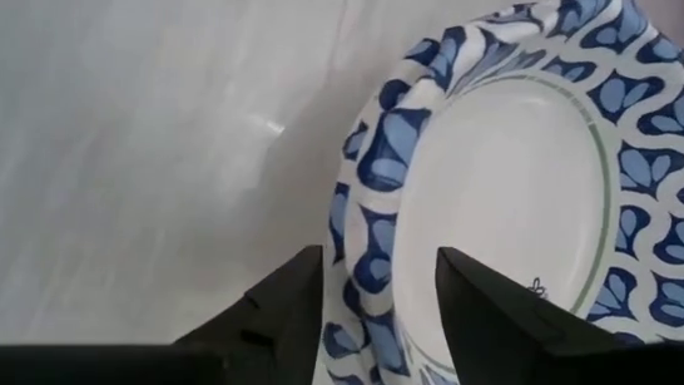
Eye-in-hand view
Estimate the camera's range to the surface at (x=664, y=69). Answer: ~164 millimetres
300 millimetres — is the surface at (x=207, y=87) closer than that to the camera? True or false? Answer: true
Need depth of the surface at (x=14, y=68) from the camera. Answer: ~121 millimetres
